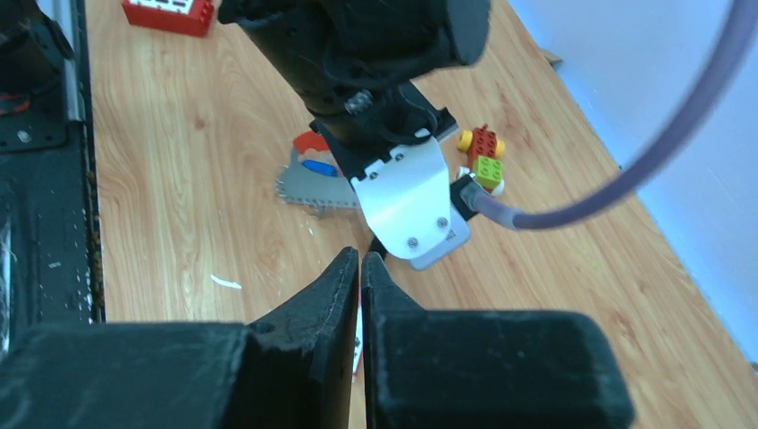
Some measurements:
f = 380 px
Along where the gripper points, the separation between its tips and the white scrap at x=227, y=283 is 4.5 inches.
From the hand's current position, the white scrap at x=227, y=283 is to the left.
